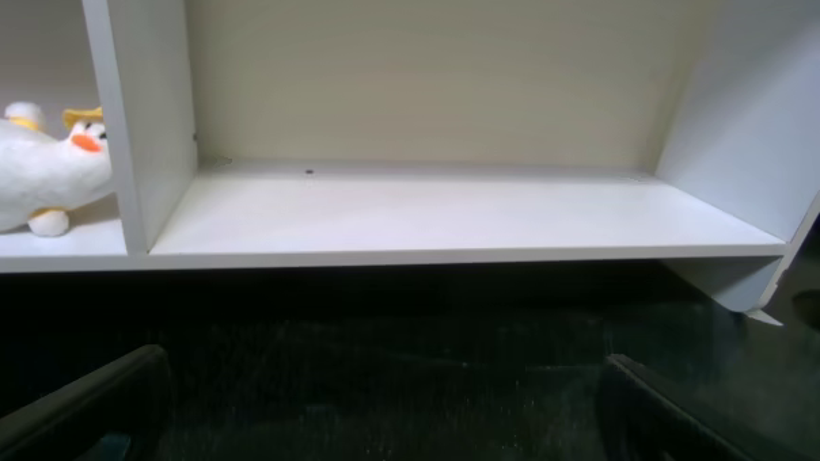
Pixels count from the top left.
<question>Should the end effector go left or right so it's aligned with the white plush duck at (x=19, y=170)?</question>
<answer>left</answer>
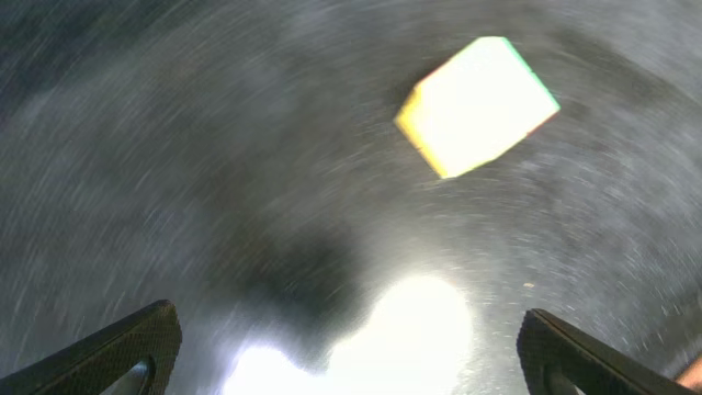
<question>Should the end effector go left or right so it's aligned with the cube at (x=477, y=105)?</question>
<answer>right</answer>
